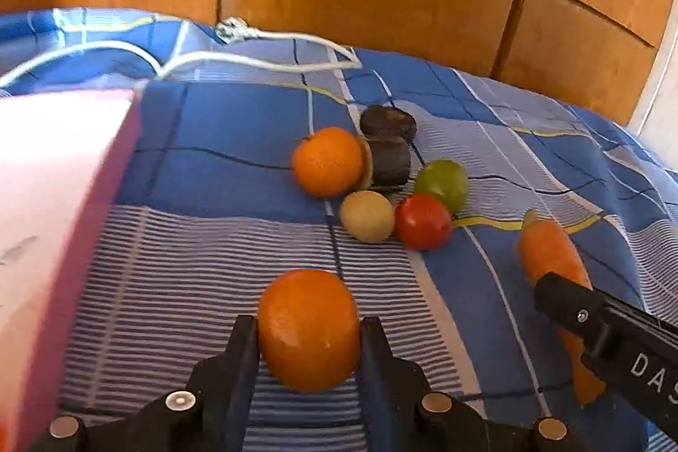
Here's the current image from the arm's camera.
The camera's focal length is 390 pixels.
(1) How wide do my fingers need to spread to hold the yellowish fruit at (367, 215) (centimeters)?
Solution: Roughly 2.7 centimeters.
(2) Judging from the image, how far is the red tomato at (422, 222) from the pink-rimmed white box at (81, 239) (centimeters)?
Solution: Roughly 15.3 centimeters in a straight line.
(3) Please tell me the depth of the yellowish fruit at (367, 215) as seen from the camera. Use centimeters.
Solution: 18.5 centimeters, roughly.
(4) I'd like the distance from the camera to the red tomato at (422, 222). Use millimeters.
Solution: Maybe 184 millimeters.
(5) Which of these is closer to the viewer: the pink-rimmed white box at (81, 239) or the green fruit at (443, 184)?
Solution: The pink-rimmed white box is nearer the lens.
